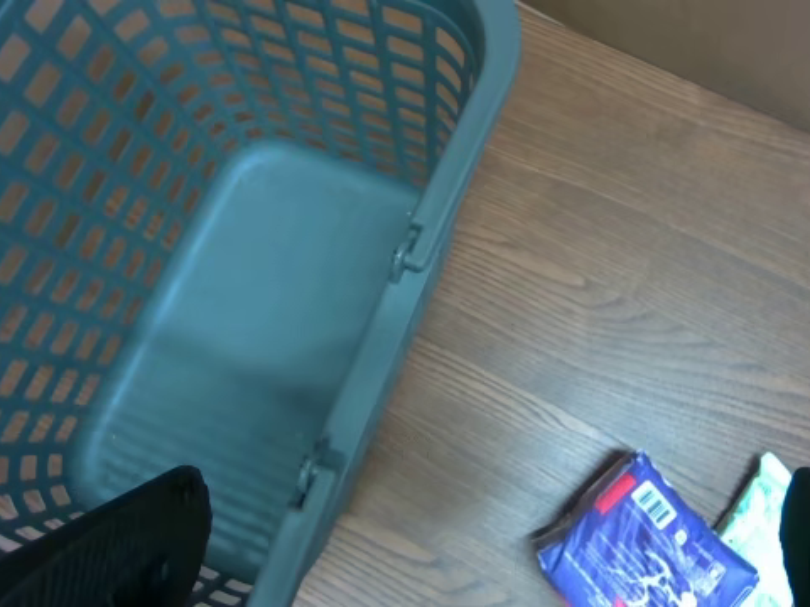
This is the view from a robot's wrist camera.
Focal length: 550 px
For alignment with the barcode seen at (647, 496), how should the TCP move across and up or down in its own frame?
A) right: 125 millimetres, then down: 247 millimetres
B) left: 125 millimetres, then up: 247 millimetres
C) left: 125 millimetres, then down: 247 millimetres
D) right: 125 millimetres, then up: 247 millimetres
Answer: A)
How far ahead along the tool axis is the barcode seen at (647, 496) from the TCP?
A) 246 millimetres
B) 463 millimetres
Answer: A)
